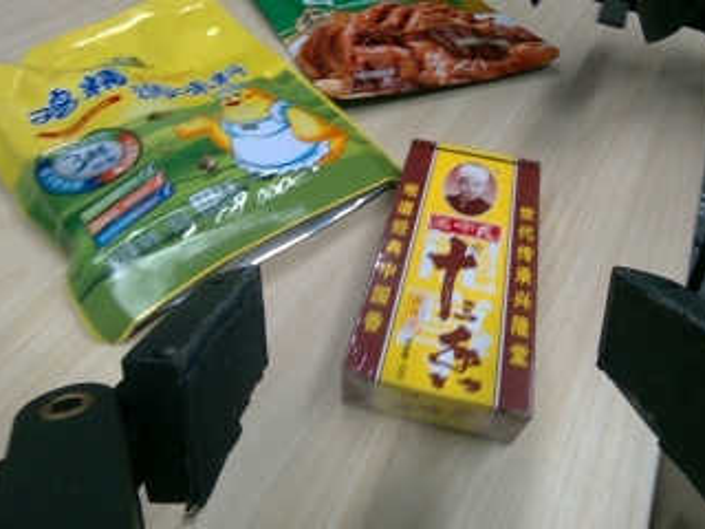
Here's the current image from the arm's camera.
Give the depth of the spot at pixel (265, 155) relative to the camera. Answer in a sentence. The picture puts the spot at pixel (265, 155) at a depth of 20.8 cm.
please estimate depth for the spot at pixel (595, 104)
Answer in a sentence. Relative to the camera, the spot at pixel (595, 104) sits at a depth of 27.8 cm.
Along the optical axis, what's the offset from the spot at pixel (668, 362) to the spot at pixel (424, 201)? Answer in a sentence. In this image, the spot at pixel (424, 201) is behind the spot at pixel (668, 362) by roughly 11.6 cm.
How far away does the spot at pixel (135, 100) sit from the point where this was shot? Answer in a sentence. The camera is separated from the spot at pixel (135, 100) by 23.1 cm.
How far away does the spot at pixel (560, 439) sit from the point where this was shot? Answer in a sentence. The picture puts the spot at pixel (560, 439) at a depth of 15.5 cm.
